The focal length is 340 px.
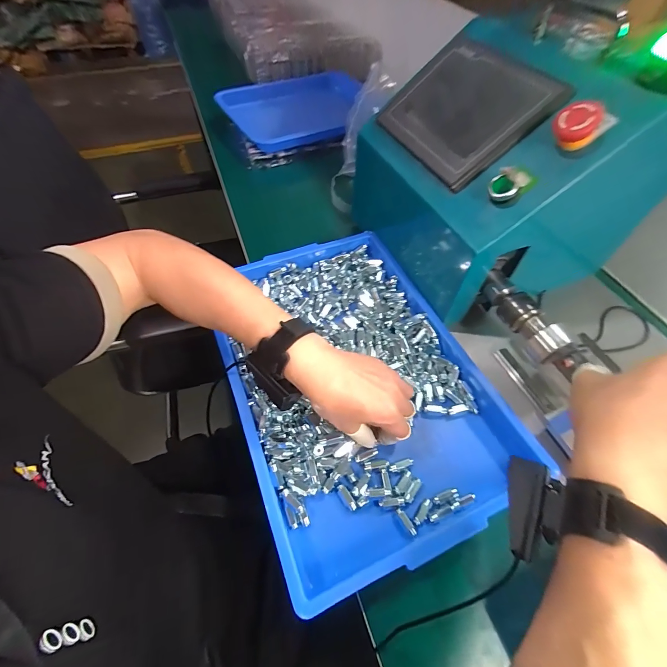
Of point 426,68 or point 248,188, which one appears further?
point 248,188

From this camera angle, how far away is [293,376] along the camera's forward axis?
0.322 m

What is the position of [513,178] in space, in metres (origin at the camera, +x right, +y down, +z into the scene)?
(0.185, -0.159, 0.345)

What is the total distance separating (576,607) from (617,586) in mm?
25

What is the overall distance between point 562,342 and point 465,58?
373 mm

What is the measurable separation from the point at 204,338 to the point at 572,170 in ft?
2.100

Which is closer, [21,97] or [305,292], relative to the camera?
[305,292]

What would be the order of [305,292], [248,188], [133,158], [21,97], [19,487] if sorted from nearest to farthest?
[19,487] → [305,292] → [21,97] → [248,188] → [133,158]

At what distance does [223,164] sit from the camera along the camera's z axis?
0.913 meters

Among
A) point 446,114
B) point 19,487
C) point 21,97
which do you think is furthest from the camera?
point 21,97

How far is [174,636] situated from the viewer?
0.946 ft

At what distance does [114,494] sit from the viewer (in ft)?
0.968

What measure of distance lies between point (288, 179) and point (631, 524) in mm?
889

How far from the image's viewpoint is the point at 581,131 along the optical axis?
312 mm

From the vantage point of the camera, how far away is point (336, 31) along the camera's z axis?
97.7cm

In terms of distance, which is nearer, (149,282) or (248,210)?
(149,282)

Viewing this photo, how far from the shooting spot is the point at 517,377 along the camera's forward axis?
1.377ft

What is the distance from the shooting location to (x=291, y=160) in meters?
0.786

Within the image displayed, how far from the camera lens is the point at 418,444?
403mm

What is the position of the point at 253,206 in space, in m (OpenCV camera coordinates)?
(-0.232, -0.366, 0.971)

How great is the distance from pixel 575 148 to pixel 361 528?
0.440m

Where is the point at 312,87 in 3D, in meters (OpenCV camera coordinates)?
(-0.059, -0.692, 0.946)

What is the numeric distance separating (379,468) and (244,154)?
2.422 feet
